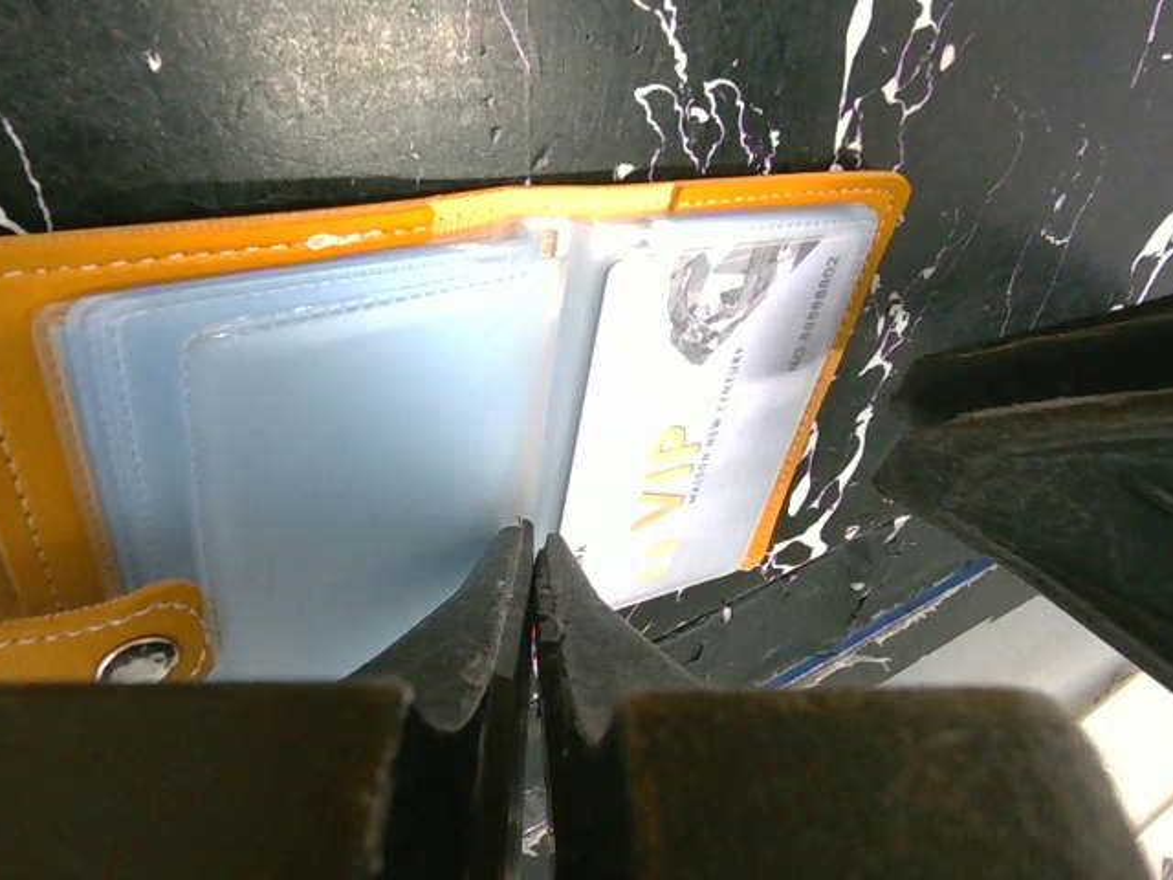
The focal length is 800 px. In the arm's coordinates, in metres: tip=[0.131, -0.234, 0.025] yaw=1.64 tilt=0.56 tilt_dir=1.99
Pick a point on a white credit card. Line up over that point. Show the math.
White credit card: pixel (726, 303)
Spot straight below the gripper: (500, 504)
Gap right in the picture ≈ 0.040 m
Gap up in the picture ≈ 0.040 m
Picture right, in the arm's axes = (cos(yaw), sin(yaw)) = (cos(1.64), sin(1.64)) = (-0.069, 0.998)
Picture up, in the arm's axes = (-sin(yaw), cos(yaw)) = (-0.998, -0.069)
Move = gap right × picture right + gap up × picture up = 0.040 × (-0.069, 0.998) + 0.040 × (-0.998, -0.069) = (-0.043, 0.037) m
Target = tip + move = (0.131, -0.234) + (-0.043, 0.037) = (0.088, -0.197) m
Length of the move = √((-0.043)² + 0.037²) = 0.057 m
Lined up before the move (within 0.02 m)? 0.057 ≥ 0.02, so no
